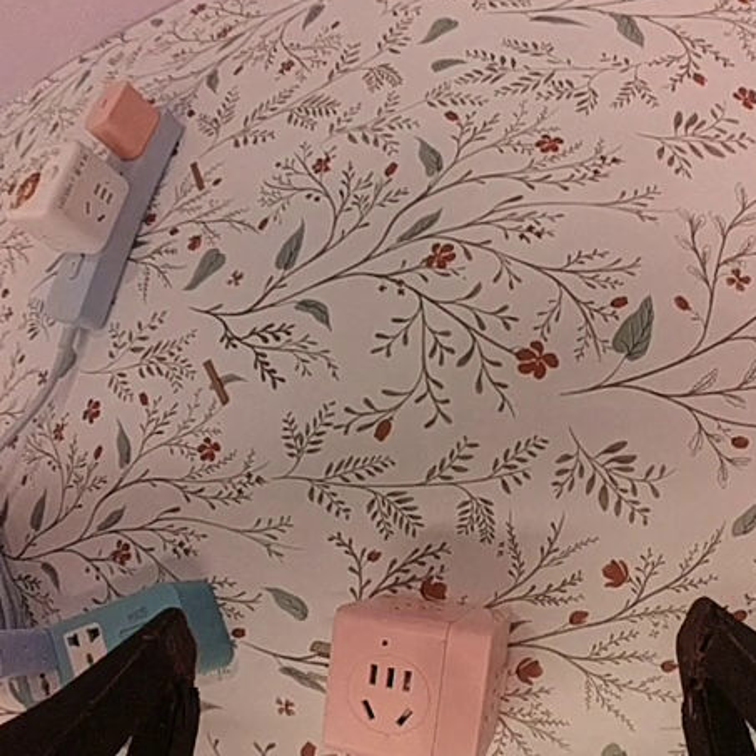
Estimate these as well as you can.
Would the gripper still be short of the pink plug @ x=418, y=665 after advancing 3.9 inches in the direction it points?
Answer:
no
need to line up on the pink cube @ x=120, y=120, how much each way
(Unit: inches)
Answer:
8.2 inches to the left, 3.7 inches up
Say the depth of the pink cube @ x=120, y=120. (Unit: inches)
Answer:
12.9 inches
